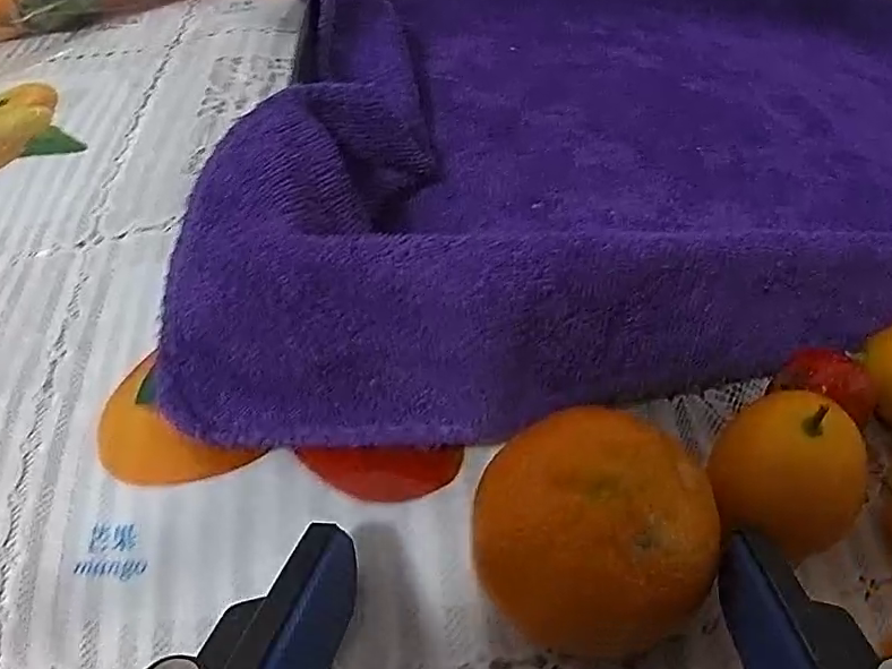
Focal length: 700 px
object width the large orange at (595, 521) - 3.8 cm
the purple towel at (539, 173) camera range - 19.7 cm
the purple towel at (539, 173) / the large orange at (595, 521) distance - 12.6 cm
